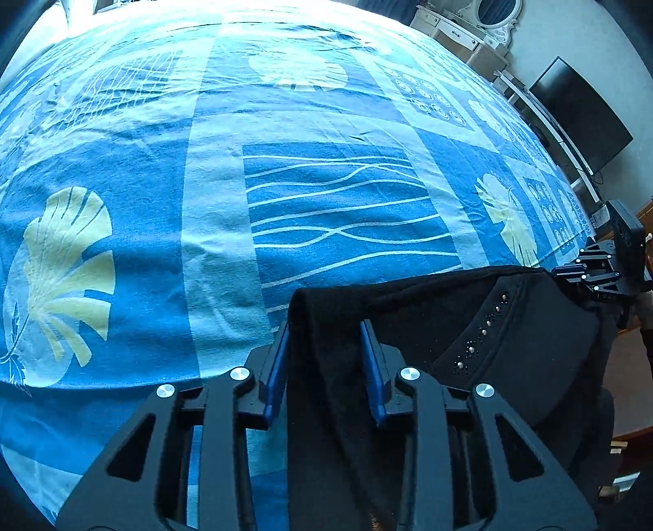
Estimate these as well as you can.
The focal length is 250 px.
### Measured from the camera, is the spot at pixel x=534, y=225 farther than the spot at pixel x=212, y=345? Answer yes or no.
Yes.

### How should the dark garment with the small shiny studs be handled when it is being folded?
It should be smoothed flat and folded gently so that the studs do not snag.

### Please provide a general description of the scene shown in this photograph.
The photograph shows a room in which a large surface is covered by blue fabric with pale leaf and wave designs. A black garment with small shiny studs lies at the near edge, where dark gripper jaws are visible. A flat screen and a pale piece of furniture with a mirror stand in the background.

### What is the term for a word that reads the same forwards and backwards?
A palindrome

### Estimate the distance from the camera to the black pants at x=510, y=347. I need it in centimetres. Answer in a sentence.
The camera depth at the black pants at x=510, y=347 is 14.5 centimeters.

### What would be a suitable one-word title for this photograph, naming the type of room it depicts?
Bedroom

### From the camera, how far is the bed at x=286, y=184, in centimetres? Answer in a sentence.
The z-distance from the camera to the bed at x=286, y=184 is 15.7 centimeters.

